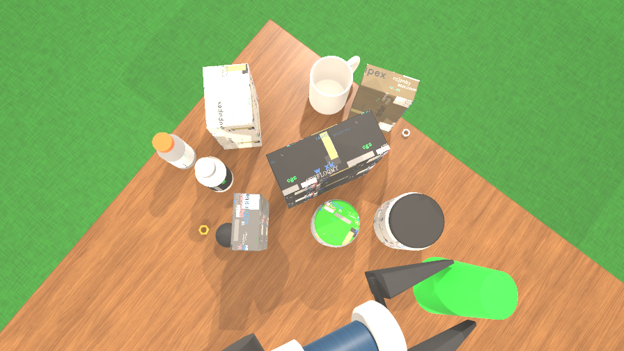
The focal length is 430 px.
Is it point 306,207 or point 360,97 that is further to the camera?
point 306,207

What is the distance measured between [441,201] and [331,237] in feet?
0.86

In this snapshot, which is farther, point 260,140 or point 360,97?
point 260,140

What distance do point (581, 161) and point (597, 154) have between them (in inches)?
2.49

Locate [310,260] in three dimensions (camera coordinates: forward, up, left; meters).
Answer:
(0.760, -0.152, 0.002)

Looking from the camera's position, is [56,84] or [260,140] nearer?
[260,140]

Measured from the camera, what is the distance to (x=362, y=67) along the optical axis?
5.057ft

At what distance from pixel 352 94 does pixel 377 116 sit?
0.345 feet

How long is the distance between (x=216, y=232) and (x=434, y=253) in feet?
1.27

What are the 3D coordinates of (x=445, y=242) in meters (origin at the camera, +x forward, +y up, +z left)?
(0.771, -0.121, -0.241)

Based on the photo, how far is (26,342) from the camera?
2.383ft

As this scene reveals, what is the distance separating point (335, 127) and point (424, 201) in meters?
0.19

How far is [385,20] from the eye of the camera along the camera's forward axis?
1571 mm

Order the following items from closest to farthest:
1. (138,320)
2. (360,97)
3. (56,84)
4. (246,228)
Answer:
1. (246,228)
2. (360,97)
3. (138,320)
4. (56,84)

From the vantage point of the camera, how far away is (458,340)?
1.545 ft

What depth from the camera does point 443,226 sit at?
25.21 inches

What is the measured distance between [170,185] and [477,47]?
1.27 metres

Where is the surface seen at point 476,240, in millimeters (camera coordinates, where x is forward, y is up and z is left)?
(773, -118, -297)

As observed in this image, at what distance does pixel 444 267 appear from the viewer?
0.48 meters

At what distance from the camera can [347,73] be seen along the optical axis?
0.73m

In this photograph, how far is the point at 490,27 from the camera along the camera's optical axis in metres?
1.58

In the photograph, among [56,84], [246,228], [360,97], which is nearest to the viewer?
[246,228]

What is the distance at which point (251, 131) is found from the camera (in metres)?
0.68
